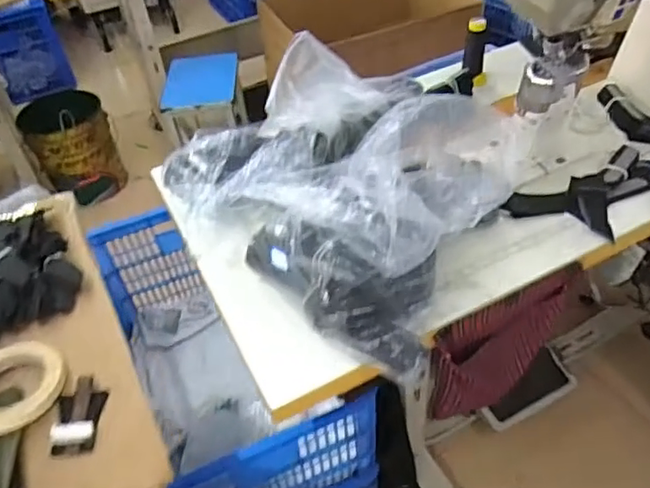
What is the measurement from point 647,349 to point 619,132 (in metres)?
0.811

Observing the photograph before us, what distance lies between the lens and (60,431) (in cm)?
61.9

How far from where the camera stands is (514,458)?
134.3cm

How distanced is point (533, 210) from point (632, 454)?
2.610ft

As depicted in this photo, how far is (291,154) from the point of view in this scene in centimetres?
82.5

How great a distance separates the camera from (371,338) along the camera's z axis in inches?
26.22

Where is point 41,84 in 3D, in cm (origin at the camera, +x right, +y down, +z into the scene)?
(-117.9, -66.3, 236.9)

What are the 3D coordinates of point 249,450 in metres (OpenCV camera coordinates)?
(-0.106, 0.289, 0.796)

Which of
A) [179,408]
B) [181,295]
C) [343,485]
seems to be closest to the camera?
[343,485]

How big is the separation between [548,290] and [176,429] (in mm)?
708

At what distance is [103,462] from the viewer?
1.983 ft

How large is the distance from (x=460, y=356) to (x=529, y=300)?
0.130m

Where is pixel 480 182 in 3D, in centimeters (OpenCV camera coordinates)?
(20.0, -7.9, 73.1)

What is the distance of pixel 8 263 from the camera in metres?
0.739

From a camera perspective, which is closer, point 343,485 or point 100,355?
point 100,355

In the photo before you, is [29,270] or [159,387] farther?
[159,387]

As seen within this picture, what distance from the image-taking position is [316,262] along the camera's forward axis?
66.2 cm

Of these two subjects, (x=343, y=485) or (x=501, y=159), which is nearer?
(x=501, y=159)

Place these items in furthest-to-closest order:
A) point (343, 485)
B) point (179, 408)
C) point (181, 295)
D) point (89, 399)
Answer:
1. point (181, 295)
2. point (179, 408)
3. point (343, 485)
4. point (89, 399)

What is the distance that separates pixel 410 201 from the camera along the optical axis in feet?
2.222

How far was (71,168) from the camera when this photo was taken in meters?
1.898

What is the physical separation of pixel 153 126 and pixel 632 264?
71.26 inches

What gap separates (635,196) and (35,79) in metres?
2.295
